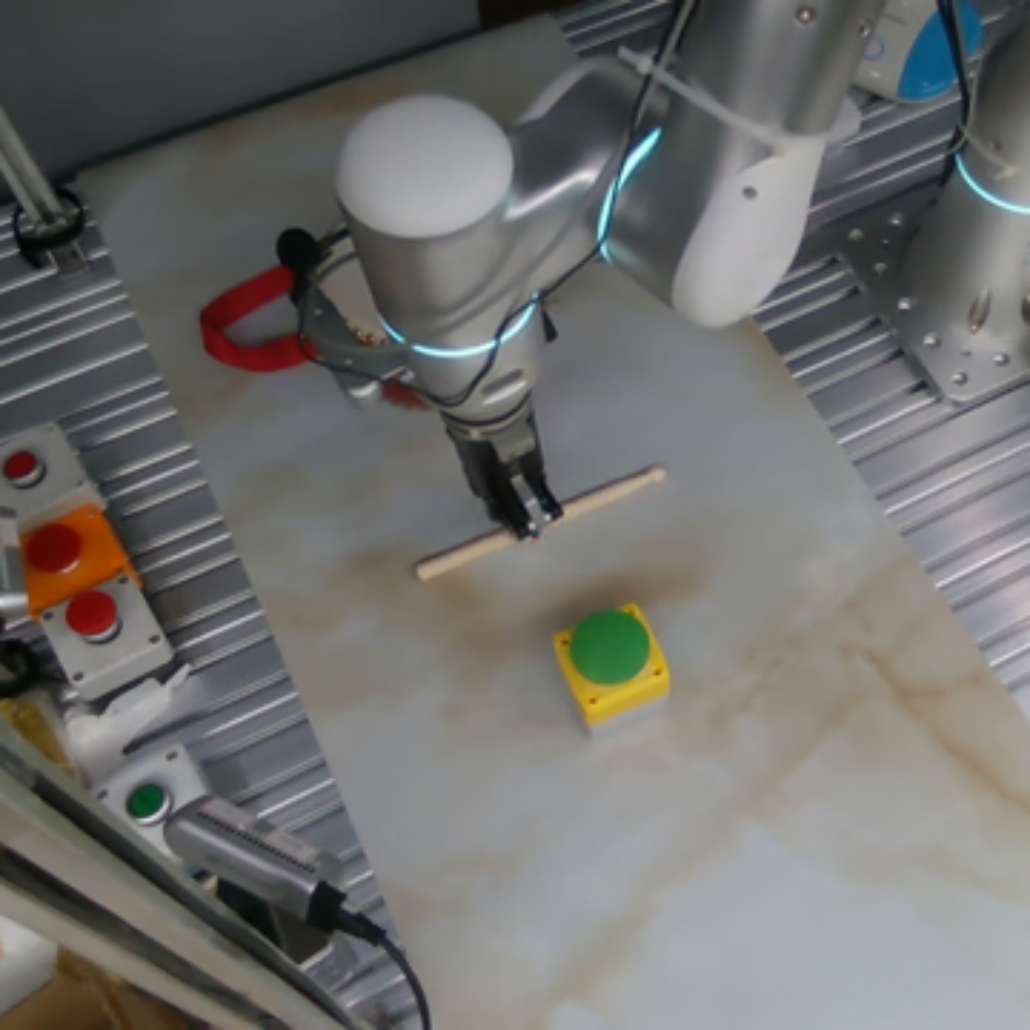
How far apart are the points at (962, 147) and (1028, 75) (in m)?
0.112
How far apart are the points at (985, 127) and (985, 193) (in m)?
0.062
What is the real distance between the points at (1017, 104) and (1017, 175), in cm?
6.7
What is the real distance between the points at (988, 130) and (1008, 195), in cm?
6.1
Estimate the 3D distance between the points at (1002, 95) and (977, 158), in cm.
6.9
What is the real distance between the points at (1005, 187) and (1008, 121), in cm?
6.5
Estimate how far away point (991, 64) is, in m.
1.012
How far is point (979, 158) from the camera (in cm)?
106.3
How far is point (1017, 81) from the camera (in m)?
0.987
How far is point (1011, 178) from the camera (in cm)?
105.6
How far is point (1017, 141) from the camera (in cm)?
102.3
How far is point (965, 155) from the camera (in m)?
1.081
